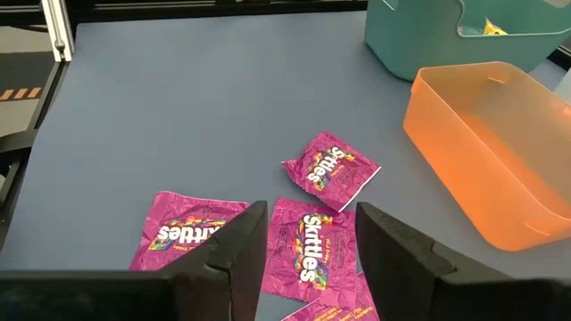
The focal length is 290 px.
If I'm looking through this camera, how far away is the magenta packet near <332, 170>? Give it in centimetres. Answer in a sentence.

Relative to the camera, the magenta packet near <332, 170> sits at a depth of 27.5 centimeters.

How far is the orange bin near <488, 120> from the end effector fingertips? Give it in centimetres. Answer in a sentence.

The gap from the gripper tips to the orange bin near <488, 120> is around 33.3 centimeters.

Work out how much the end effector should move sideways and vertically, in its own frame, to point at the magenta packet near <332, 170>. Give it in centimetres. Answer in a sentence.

Move the gripper 3.2 centimeters to the right and 4.9 centimeters down.

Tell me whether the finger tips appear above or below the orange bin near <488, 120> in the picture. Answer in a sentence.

In the picture, the finger tips are below the orange bin near <488, 120>.

